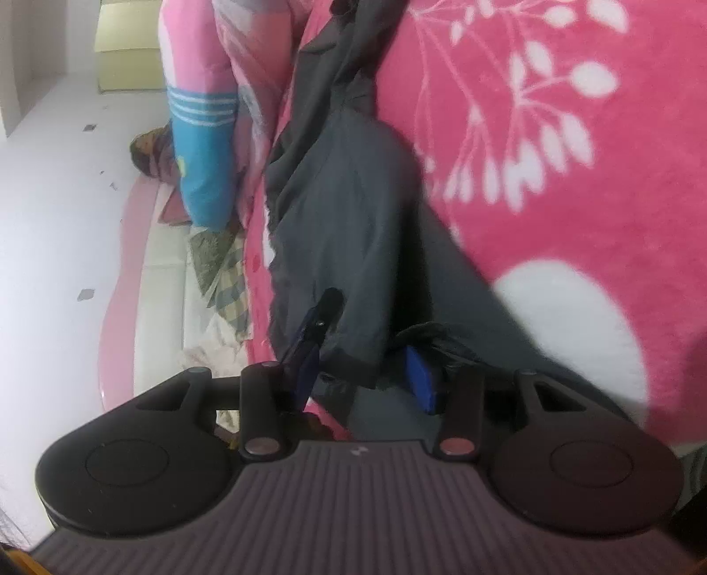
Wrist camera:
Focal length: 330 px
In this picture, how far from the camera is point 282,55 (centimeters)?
54.3 centimetres
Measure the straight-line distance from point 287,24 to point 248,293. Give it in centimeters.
70.1 centimetres
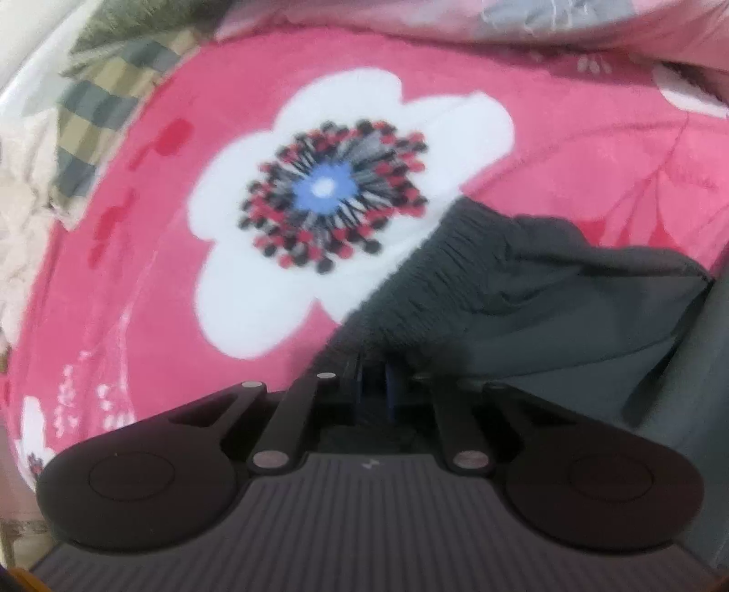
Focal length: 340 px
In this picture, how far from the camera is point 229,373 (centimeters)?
19.3 centimetres
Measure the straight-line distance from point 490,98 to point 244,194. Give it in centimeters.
19.6 centimetres
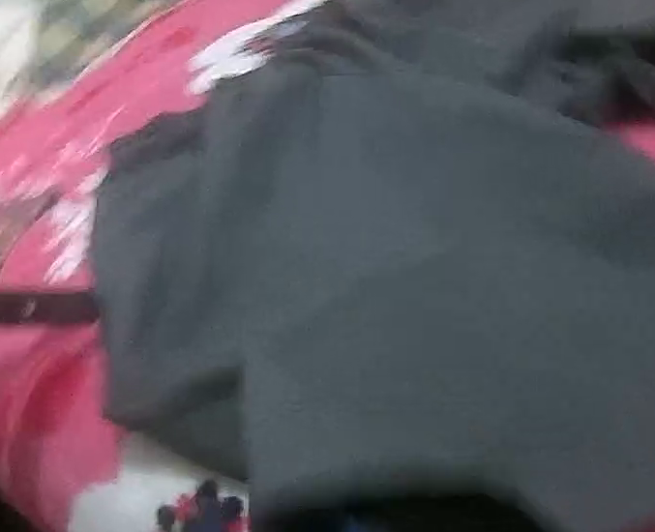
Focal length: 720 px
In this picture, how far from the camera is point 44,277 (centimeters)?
44.5 centimetres
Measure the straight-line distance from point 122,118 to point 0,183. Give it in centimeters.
13.6 centimetres
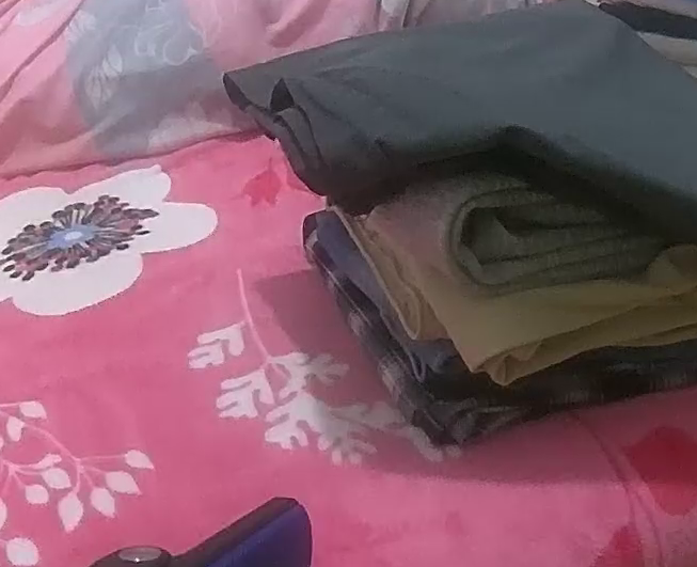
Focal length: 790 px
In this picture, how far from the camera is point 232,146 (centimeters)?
76.5 centimetres
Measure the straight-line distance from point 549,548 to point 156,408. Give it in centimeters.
21.1 centimetres
